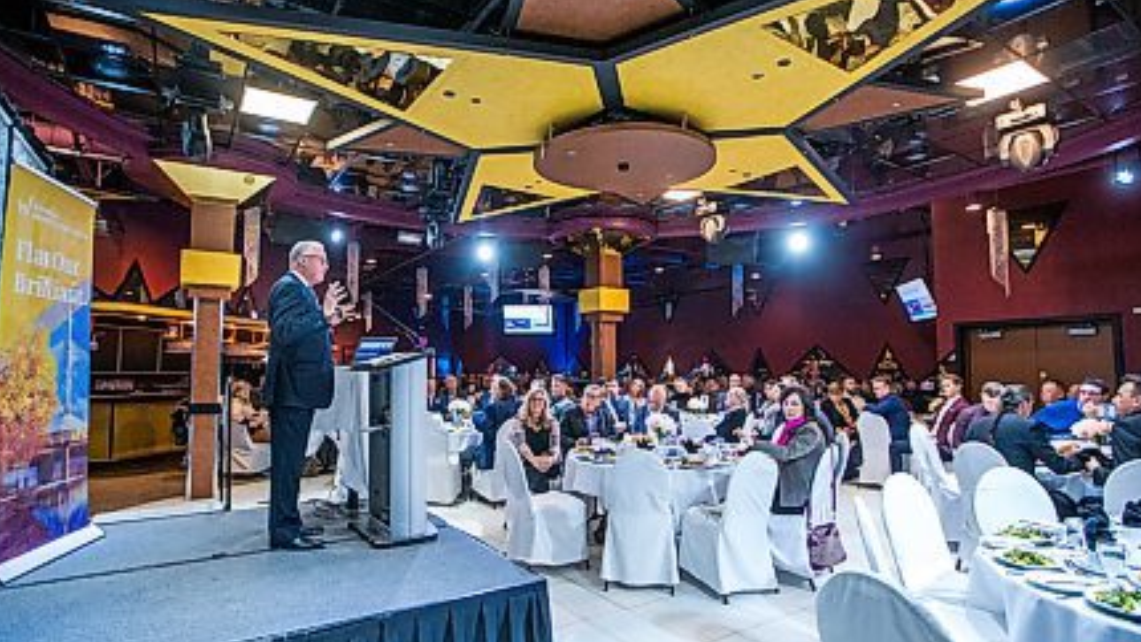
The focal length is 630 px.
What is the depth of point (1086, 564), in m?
2.382
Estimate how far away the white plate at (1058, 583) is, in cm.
216.2
